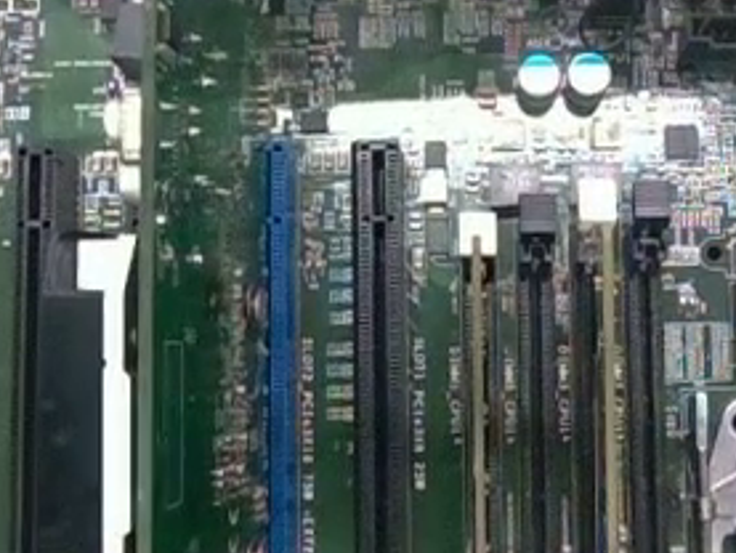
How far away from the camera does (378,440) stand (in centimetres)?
19.6

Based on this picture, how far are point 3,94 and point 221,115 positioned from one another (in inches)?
2.71

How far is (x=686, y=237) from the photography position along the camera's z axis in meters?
0.193

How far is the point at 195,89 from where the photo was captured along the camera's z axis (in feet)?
0.493

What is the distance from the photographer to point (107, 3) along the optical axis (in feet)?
0.699

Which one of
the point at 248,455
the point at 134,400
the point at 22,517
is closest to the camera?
the point at 134,400

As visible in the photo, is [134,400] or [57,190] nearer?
[134,400]

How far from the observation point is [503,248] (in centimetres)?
19.3

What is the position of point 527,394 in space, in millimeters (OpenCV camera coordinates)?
(30, 22, 193)

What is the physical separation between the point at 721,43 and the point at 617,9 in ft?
0.069

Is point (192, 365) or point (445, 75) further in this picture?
point (445, 75)

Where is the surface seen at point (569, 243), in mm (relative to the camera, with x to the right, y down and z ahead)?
(37, -6, 187)

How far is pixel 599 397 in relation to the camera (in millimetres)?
189

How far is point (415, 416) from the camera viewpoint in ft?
0.644

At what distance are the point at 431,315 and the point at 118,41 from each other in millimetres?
79

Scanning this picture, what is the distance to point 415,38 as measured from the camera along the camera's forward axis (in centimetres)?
20.5

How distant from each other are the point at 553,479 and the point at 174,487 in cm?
7.9

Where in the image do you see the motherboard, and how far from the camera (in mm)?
[368,30], 206 mm
